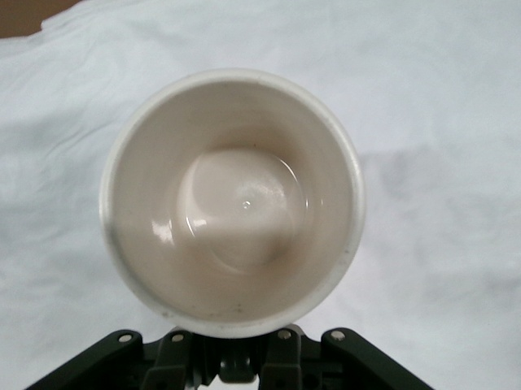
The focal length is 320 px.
> If this photo were printed on thin paper and viewed from the back against a light, which side would the cloth at <418, 77> be on, right or left?
left
> If you had to point to where the cloth at <418, 77> isn't, would you point right or left of centre?
left
